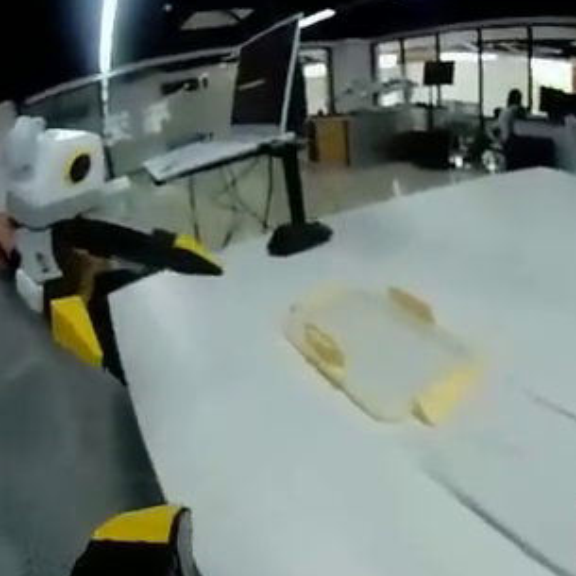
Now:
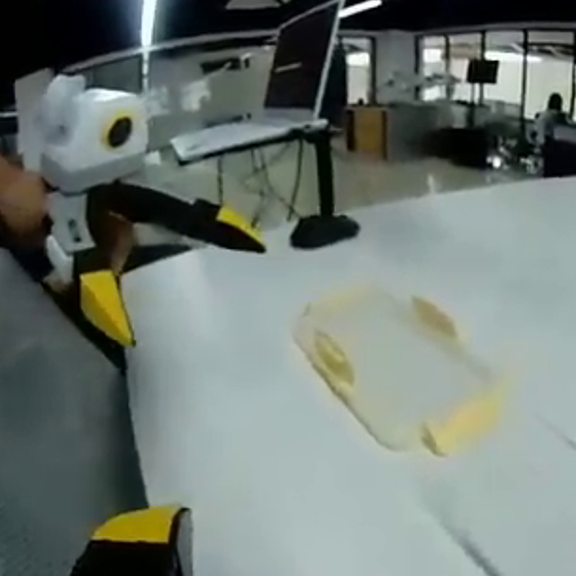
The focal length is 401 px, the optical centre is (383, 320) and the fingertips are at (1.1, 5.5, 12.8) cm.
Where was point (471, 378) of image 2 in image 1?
[450, 357]
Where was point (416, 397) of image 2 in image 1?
[402, 376]
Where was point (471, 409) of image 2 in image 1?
[454, 383]
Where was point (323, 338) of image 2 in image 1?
[312, 330]
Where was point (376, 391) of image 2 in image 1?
[366, 373]
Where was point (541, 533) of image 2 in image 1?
[535, 485]
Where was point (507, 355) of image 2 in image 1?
[483, 333]
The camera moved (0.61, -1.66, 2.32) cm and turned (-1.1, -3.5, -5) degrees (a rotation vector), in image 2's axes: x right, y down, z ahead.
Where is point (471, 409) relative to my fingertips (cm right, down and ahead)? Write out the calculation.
Match in image 1: (454, 383)
Lens distortion: too large to triangulate
Estimated depth: about 27.6 cm
Right of the camera: about 6.3 cm
Down from the camera: about 6.4 cm
From the fingertips = (right, down, depth) - fingertips = (6.3, 6.4, 27.6) - (1.1, 5.5, 12.8) = (5.2, 0.9, 14.8) cm
Is that point where the fingertips would close? no
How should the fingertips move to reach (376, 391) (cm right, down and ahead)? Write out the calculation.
Match in image 1: (366, 373)
Lens distortion: small
Without the rotation = (366, 373) rotated by (1.1, 3.5, 5) degrees = (386, 365)
Parallax in y = 365 - 391 = -26 px
Pixels from centre = 365 - 320 = 45 px
Depth = (focal length * move down - pixels from centre * move ahead) / parallax = (401 * (-1.66) - 45 * 2.32) / (-26) = (-665.66 - 104.4) / (-26) = -770.06 / (-26) = 29.6 cm
Right of the camera = (x - centre x) * depth / focal length = (376 - 383) * 29.6 / 401 = -0.5 cm
Down from the camera = (y - centre y) * depth / focal length = (391 - 320) * 29.6 / 401 = 5.2 cm
From the fingertips = (right, down, depth) - fingertips = (-0.5, 5.2, 29.6) - (1.1, 5.5, 12.8) = (-1.6, -0.3, 16.8) cm
Is that point where the fingertips would close? no
